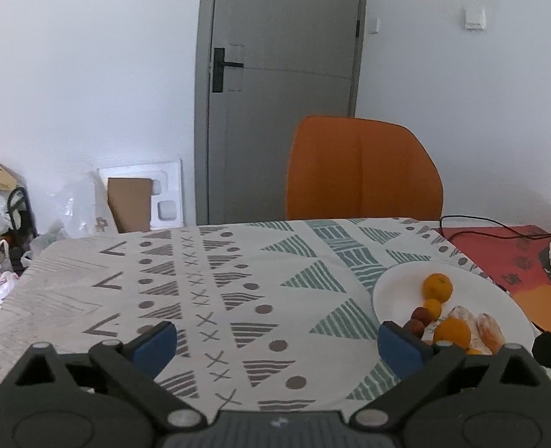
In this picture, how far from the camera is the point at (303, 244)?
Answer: 471 mm.
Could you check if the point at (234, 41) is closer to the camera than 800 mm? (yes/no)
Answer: No.
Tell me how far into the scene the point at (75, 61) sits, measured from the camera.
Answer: 1211 mm.
